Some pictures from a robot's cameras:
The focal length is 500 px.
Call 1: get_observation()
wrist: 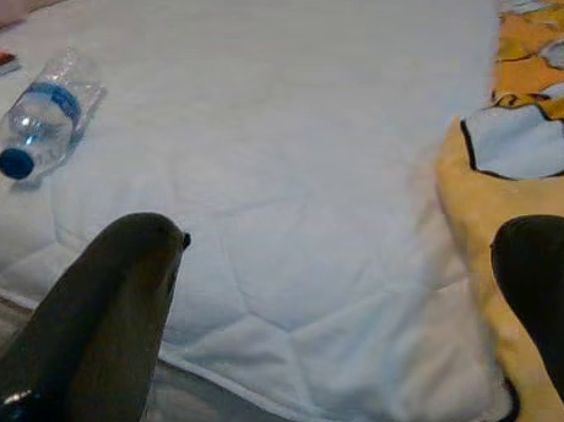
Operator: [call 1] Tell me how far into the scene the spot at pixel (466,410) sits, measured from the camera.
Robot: 0.308 m
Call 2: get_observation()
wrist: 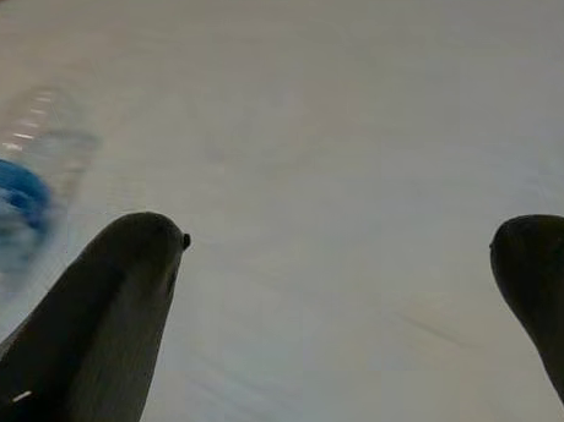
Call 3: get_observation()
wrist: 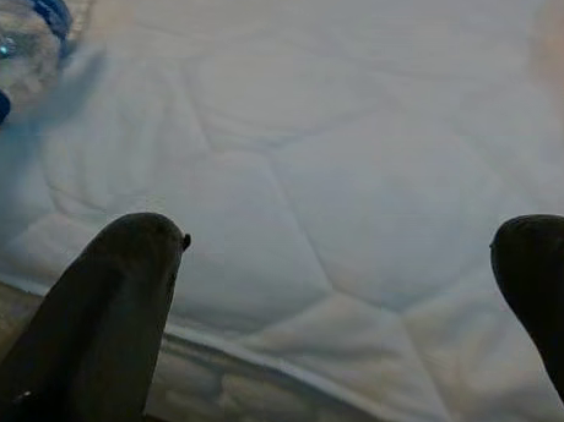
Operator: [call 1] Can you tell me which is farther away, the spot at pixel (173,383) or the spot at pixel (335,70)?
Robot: the spot at pixel (335,70)
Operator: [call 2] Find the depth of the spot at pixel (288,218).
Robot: 0.347 m
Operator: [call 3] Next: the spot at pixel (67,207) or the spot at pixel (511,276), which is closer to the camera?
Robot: the spot at pixel (511,276)
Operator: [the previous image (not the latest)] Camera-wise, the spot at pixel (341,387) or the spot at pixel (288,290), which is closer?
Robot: the spot at pixel (341,387)
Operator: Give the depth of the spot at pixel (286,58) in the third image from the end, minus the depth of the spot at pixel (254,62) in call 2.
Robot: 0.165 m
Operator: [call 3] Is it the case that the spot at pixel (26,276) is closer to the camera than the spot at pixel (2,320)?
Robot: yes
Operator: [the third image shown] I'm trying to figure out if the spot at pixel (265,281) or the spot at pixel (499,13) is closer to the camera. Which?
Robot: the spot at pixel (265,281)
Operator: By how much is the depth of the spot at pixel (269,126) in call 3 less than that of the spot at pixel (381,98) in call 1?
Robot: 0.280 m
